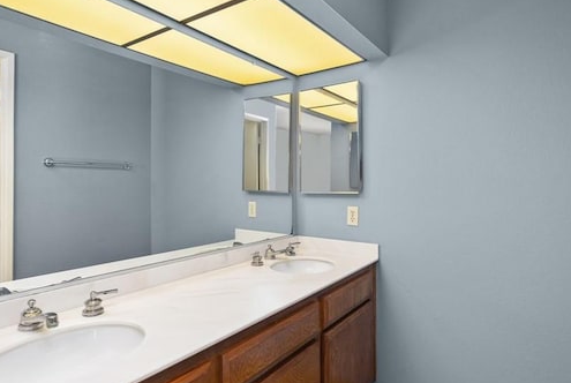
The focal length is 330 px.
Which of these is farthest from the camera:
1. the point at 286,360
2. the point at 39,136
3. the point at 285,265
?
the point at 285,265

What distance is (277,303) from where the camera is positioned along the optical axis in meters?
1.22

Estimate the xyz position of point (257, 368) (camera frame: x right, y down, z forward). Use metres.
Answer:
(-0.10, 0.61, 1.12)

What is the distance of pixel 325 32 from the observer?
1.64 m

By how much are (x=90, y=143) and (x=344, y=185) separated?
1.41 meters

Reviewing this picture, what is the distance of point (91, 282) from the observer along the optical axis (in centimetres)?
119

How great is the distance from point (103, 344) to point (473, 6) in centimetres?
226

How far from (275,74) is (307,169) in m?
0.65

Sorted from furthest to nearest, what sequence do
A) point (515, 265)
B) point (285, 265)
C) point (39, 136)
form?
point (285, 265) > point (515, 265) > point (39, 136)

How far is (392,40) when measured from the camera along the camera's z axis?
194 centimetres

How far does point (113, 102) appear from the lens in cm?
127

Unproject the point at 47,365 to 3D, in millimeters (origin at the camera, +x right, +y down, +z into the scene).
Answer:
(-695, 508, 950)

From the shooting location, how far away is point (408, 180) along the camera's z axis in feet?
6.20

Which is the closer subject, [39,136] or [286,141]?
[39,136]

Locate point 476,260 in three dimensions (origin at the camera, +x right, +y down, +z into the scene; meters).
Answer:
(1.00, 0.36, 1.70)

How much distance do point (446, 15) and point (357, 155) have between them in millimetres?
893

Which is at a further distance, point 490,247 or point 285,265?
point 285,265

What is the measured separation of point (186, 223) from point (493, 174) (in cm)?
155

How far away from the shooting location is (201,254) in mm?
1625

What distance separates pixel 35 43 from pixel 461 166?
192cm

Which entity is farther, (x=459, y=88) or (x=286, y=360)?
(x=459, y=88)

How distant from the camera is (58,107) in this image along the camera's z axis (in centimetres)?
111

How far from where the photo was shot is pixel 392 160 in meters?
1.95
